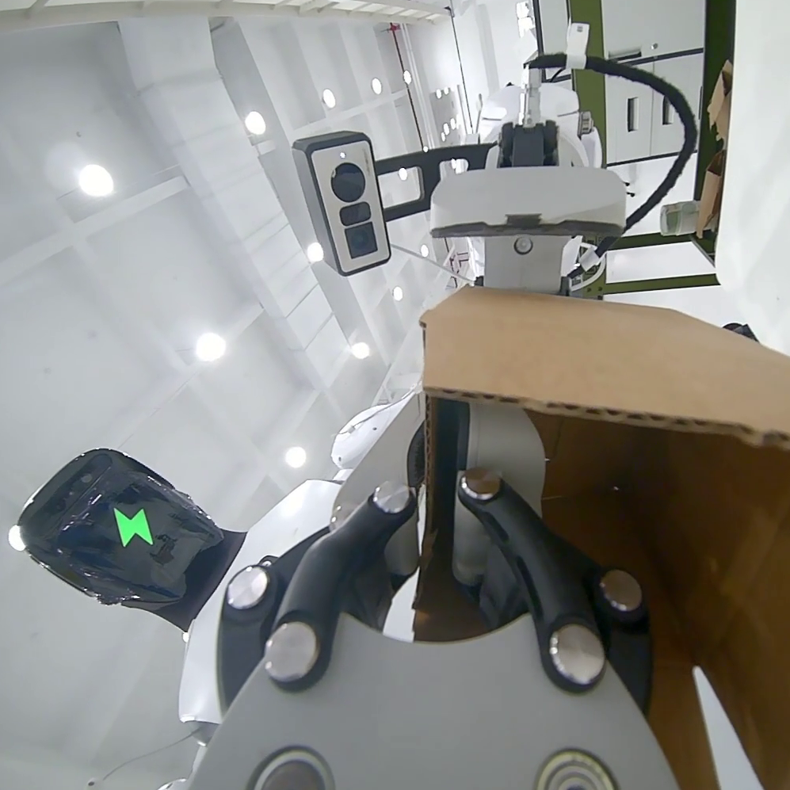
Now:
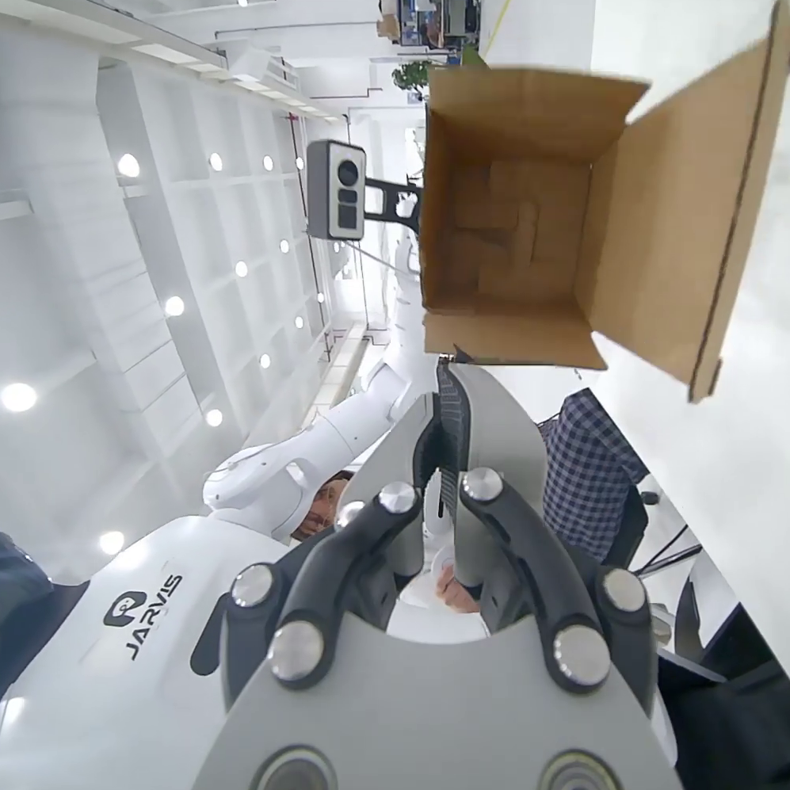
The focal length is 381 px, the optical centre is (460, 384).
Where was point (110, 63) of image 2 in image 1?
[219, 22]
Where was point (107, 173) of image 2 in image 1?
[239, 134]
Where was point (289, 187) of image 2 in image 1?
[401, 107]
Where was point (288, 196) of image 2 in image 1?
[400, 117]
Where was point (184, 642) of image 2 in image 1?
hidden
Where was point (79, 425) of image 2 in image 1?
[260, 364]
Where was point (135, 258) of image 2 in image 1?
[277, 212]
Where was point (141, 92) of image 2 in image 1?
[251, 44]
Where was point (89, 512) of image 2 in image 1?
[277, 433]
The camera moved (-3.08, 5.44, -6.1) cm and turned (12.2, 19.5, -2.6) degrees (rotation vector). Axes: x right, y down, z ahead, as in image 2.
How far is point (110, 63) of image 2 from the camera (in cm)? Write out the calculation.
Match in image 1: (219, 22)
Lens distortion: too large to triangulate
Depth ≈ 313.3 cm
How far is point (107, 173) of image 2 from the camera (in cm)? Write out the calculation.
Match in image 1: (239, 134)
Lens distortion: too large to triangulate
Depth ≈ 318.7 cm
